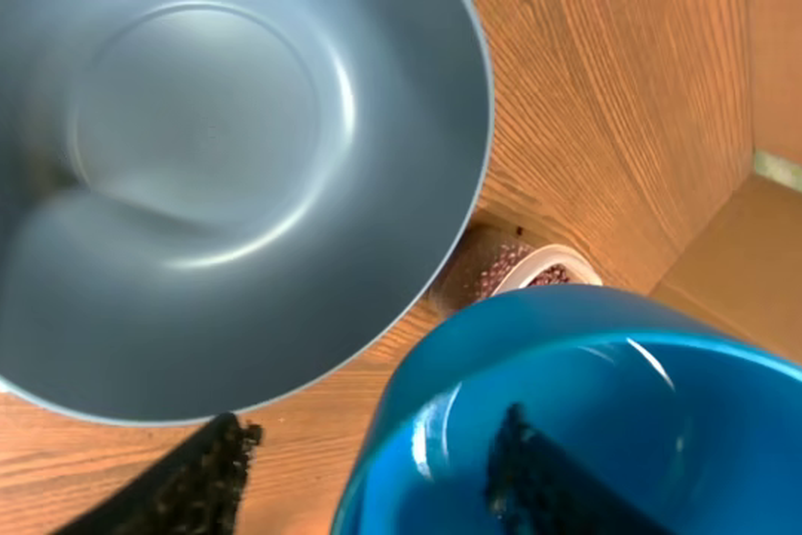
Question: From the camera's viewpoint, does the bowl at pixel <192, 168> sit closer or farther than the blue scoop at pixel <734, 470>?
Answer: Farther.

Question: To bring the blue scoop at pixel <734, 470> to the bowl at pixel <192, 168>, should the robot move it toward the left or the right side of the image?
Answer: Left.

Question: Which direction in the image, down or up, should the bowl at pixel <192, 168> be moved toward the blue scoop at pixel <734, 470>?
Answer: Down.

